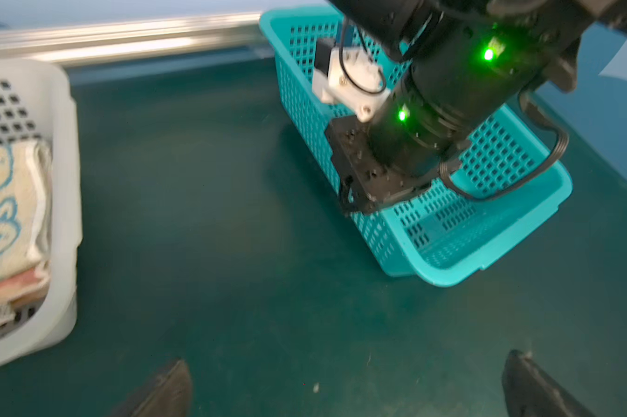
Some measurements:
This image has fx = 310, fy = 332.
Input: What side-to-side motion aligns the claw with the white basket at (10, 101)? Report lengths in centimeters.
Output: 31.9 to the left
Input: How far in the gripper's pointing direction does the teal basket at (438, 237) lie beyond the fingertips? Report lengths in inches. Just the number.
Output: 9.8
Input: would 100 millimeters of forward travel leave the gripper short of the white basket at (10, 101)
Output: yes
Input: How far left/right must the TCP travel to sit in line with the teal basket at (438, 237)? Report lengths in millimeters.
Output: 119 to the right
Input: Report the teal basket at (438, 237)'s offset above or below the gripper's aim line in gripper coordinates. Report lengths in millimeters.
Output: 158 down
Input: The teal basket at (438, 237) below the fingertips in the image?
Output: no
